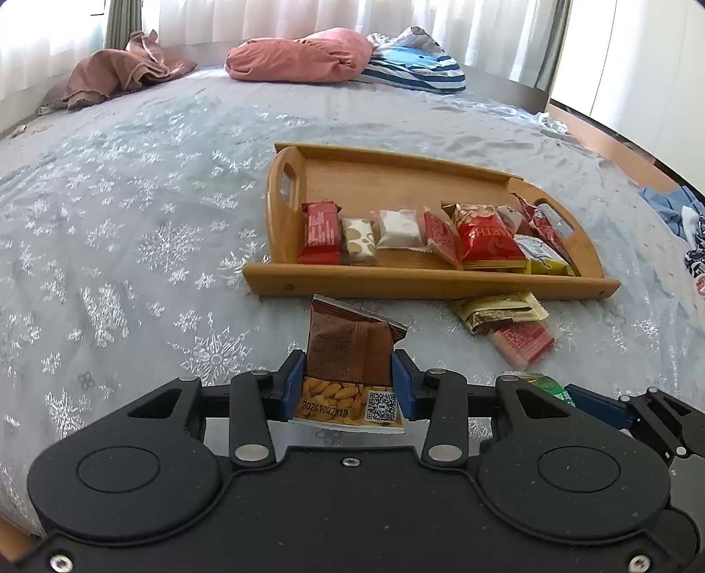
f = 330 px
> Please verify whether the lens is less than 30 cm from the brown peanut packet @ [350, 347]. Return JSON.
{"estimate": true}
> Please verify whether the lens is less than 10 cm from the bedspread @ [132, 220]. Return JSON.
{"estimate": false}
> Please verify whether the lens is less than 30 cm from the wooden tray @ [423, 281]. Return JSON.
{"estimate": true}
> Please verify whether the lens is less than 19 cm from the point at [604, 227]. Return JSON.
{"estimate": false}
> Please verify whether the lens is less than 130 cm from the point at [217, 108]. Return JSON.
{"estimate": true}
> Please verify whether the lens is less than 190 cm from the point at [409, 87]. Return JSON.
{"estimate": true}
